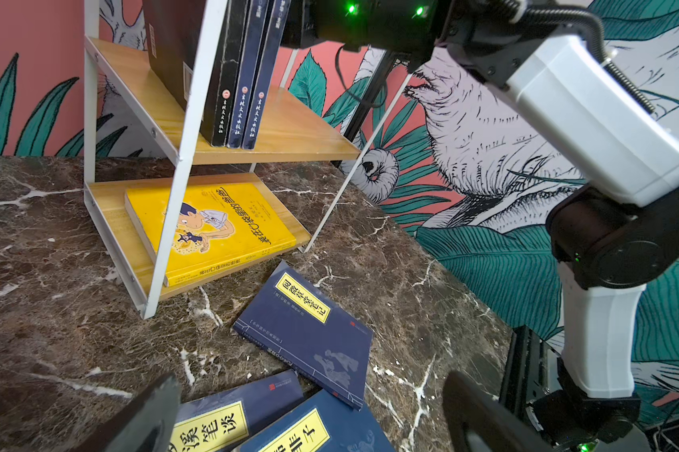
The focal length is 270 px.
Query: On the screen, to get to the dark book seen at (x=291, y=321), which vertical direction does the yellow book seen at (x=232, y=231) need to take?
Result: down
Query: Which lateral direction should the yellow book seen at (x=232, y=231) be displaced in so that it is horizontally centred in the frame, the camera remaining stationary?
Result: right
